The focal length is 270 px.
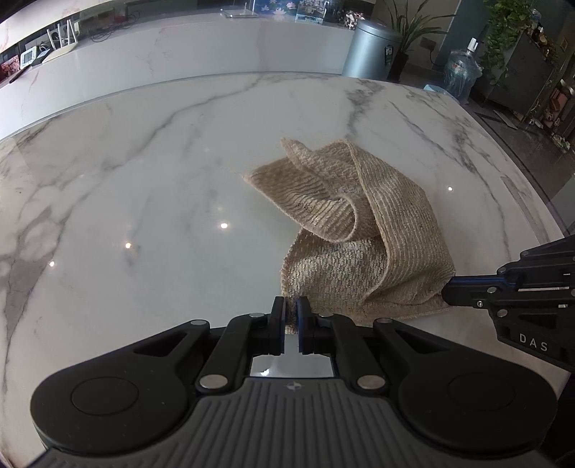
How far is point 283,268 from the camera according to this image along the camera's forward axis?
0.173m

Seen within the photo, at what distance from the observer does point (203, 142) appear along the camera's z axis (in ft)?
0.819

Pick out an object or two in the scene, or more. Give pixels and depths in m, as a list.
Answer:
- towel (363, 230): 0.168 m
- grey metal bin (373, 49): 1.048 m
- marble worktop (151, 187): 0.209 m

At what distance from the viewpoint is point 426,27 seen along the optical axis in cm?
104.2

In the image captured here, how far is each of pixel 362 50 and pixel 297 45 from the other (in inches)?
13.58

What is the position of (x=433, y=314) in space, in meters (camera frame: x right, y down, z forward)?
(0.110, 0.059, 0.183)

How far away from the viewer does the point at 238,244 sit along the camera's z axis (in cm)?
19.4

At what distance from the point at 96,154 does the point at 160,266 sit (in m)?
0.168

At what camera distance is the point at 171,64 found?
1.008m

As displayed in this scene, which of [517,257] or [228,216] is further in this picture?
[517,257]

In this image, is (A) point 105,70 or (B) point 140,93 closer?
(B) point 140,93

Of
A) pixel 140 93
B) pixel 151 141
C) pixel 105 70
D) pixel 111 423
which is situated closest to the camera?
pixel 111 423

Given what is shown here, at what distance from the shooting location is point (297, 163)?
0.196 metres

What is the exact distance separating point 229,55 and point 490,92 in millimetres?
2339

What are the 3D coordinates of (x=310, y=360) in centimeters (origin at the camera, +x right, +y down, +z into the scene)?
(1.1, 7.6, 15.7)

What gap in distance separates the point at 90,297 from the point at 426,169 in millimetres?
363

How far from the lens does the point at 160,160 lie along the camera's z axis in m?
0.228

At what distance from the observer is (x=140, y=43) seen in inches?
33.21
